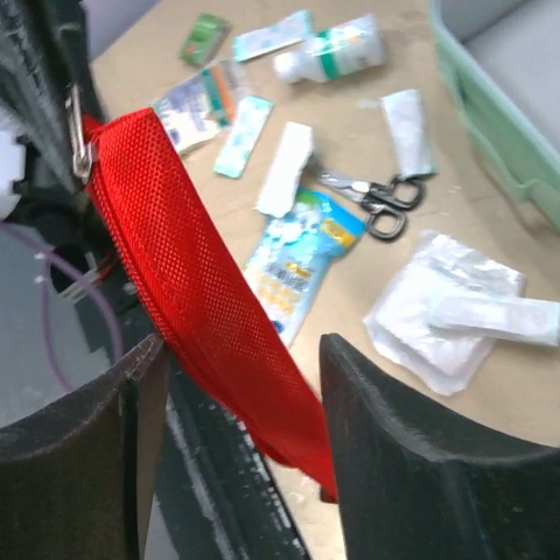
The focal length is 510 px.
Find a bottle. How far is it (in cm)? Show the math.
Position in the image: (344, 49)
Endpoints: (274, 69), (379, 37)
Size in the image = √((379 − 274)² + (69 − 37)²) = 110 px
True size ≈ 10.2 cm
Depth = focal length × true size ÷ size in the image = 510 × 10.2 ÷ 110 = 47.3 cm
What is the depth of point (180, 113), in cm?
57.4
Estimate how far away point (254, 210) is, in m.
0.51
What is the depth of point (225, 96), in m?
0.56
